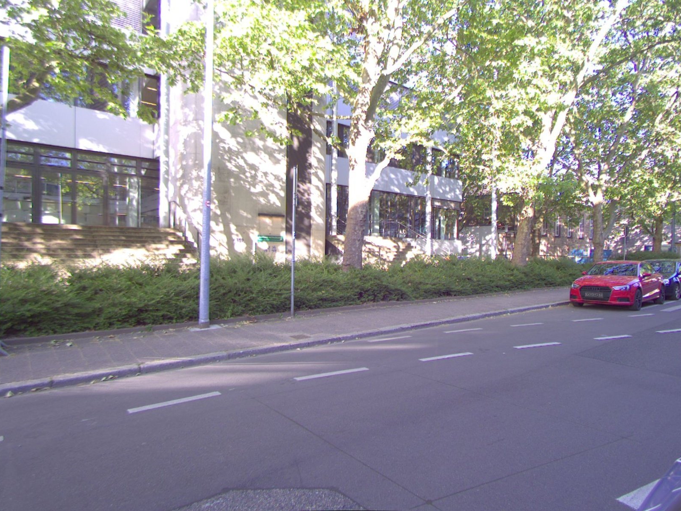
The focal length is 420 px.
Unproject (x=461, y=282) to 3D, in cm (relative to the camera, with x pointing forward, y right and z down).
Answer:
(1392, 400, 84)

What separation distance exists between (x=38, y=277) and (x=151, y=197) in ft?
49.9

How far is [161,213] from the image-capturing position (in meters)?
16.4

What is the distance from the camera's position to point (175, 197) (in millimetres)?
17078

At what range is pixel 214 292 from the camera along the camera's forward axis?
9019mm

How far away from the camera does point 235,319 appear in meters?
8.65

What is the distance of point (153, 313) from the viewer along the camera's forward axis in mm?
7800

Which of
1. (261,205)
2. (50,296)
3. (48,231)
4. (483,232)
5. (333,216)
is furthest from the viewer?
(483,232)

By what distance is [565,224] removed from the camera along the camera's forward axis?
5222cm

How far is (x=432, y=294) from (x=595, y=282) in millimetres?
4757

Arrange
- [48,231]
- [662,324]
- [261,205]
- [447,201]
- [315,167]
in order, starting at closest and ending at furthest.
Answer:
[662,324]
[48,231]
[261,205]
[315,167]
[447,201]

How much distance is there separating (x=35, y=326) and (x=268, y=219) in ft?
38.5

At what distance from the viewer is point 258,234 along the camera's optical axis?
17.8 meters

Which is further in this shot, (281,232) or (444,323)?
(281,232)

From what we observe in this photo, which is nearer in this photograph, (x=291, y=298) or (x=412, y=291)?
(x=291, y=298)

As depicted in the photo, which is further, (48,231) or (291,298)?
(48,231)

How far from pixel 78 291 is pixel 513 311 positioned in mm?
10301

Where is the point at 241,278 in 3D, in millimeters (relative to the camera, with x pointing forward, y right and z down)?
(9404, -2195, 486)

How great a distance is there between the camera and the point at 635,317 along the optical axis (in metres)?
10.1

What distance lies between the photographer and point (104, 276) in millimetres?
8239

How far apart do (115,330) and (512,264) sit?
14.2 metres

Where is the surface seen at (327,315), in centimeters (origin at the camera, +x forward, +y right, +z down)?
(955, -30, 130)

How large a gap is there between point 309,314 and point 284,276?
1.19m
